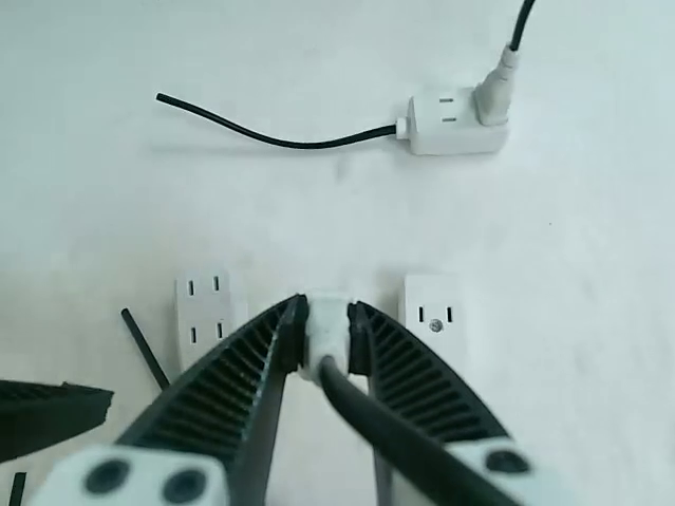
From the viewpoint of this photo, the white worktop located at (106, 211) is 27 centimeters away.
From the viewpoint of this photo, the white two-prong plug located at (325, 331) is 12 centimeters away.
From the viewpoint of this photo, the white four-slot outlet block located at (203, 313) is 22 centimeters away.
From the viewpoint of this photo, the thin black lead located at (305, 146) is 26 centimeters away.
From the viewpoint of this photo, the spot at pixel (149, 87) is 29 centimeters away.
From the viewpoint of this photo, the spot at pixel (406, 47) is 28 centimeters away.
